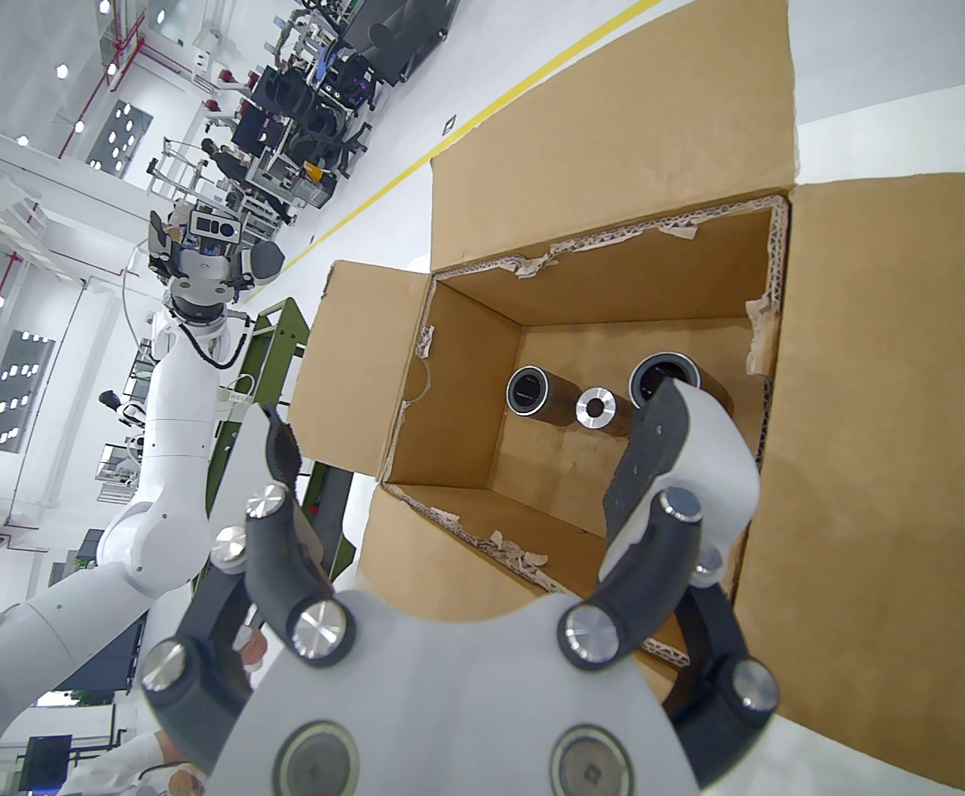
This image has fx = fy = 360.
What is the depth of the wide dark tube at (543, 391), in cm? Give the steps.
Actual span ~ 4.8 cm
Endpoints: (536, 419), (549, 372)
Span in pixels = sqrt((549 - 536)**2 + (419 - 372)**2) = 49 px
Depth = focal length * actual span / span in pixels = 360 * 4.8 / 49 = 35.3 cm
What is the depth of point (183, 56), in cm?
477.5
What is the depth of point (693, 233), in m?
0.20
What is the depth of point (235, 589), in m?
0.07
